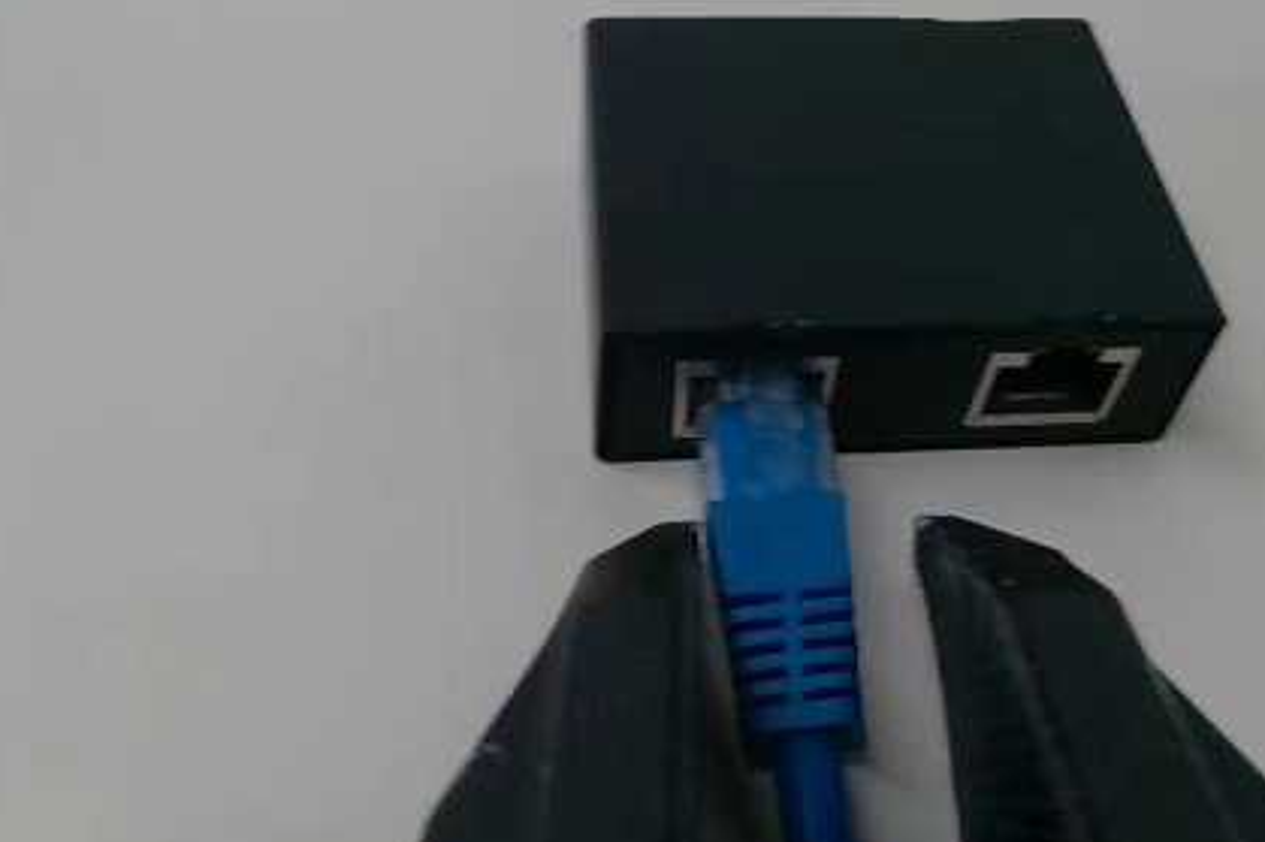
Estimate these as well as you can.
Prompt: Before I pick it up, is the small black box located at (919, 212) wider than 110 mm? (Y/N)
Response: N

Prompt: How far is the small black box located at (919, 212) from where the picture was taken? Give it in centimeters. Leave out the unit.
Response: 11.6

